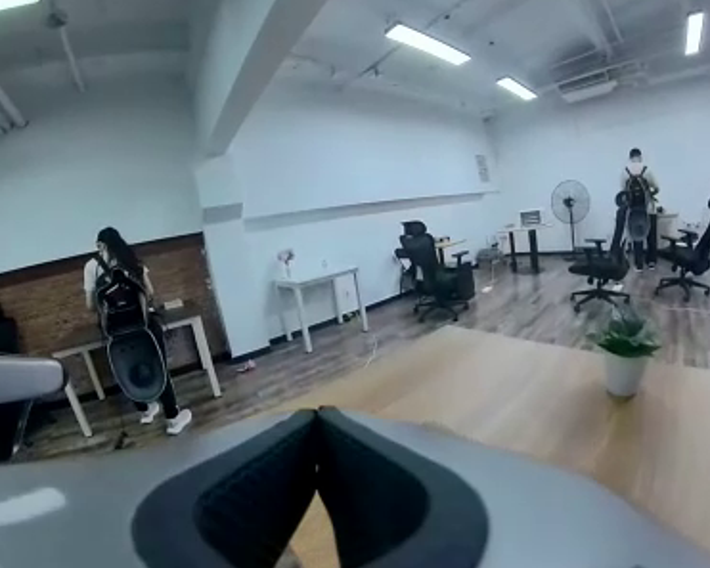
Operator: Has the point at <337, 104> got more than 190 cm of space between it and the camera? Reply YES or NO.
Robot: YES
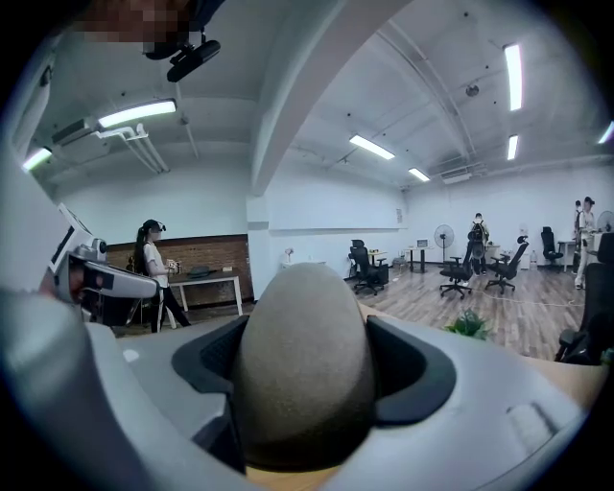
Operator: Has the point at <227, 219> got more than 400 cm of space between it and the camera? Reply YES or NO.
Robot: NO
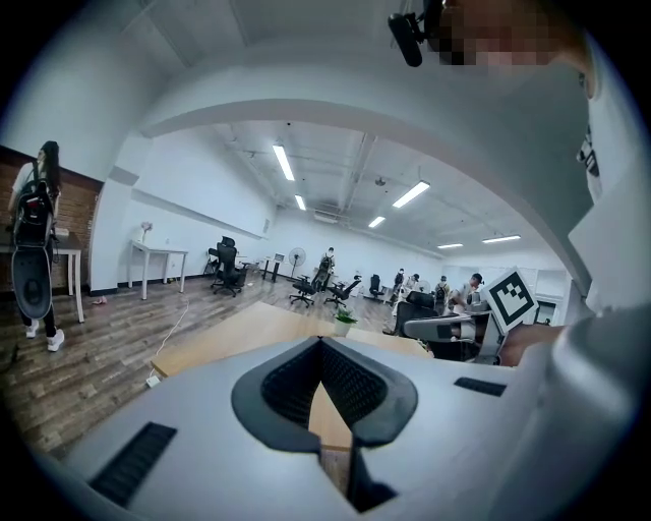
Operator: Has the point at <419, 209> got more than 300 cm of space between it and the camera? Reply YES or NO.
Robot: YES
